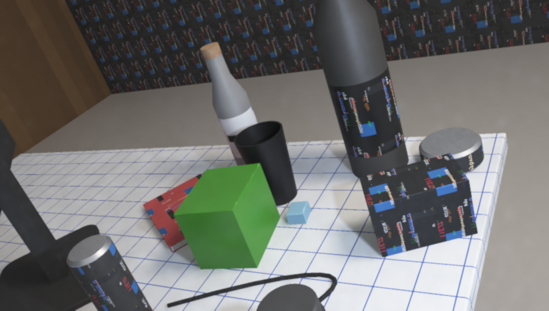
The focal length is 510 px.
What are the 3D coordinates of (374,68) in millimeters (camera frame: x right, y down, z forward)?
(133, -116, 678)

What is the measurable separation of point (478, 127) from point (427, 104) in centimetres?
36.1

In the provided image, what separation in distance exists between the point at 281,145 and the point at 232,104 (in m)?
0.13

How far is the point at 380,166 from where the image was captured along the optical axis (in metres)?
0.74

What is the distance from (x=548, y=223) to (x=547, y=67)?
3.740 ft

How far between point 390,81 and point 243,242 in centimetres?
29.9

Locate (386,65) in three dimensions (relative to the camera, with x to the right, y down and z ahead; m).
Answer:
(0.153, -0.123, 0.696)

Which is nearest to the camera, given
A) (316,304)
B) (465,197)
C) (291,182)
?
(316,304)

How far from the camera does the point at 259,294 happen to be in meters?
0.62

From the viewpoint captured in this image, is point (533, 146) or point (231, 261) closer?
point (231, 261)

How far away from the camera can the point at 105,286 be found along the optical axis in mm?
569

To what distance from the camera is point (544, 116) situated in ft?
6.61

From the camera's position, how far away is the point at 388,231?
589mm

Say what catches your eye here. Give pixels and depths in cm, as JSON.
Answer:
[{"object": "block", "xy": [298, 212], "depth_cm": 70.9}, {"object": "cup", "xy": [269, 157], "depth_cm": 72.8}, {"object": "box", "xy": [419, 205], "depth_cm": 57.2}]

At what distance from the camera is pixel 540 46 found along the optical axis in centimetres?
257.2

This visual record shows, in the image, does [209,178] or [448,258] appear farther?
[209,178]

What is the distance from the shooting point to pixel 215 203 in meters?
0.65

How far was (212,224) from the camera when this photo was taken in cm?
64.5
